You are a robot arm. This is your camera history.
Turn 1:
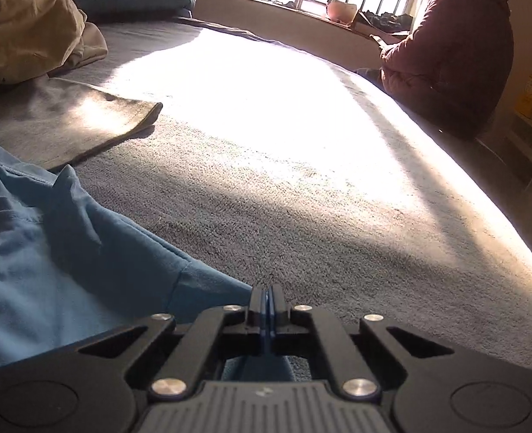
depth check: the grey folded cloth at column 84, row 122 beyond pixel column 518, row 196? No
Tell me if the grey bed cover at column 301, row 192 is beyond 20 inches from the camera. No
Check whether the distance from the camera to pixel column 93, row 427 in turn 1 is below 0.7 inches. No
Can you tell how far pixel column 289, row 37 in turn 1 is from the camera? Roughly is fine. About 70 inches
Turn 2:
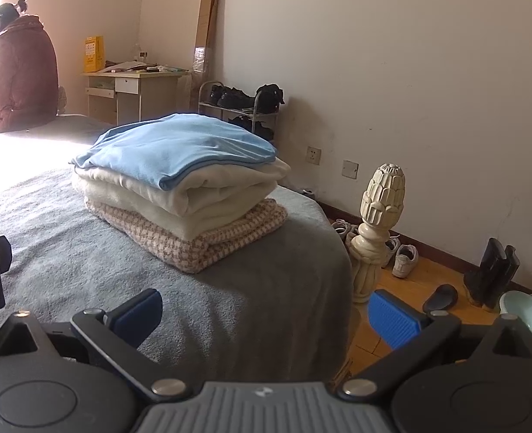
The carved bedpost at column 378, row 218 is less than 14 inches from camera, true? No
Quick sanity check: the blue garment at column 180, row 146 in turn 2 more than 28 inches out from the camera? No
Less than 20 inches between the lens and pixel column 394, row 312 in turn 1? Yes
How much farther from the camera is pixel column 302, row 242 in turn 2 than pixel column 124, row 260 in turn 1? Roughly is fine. 14 inches
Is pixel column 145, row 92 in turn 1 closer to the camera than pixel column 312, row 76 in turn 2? Yes
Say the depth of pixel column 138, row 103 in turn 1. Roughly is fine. About 15 inches
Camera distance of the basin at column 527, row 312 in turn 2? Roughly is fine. About 45 inches
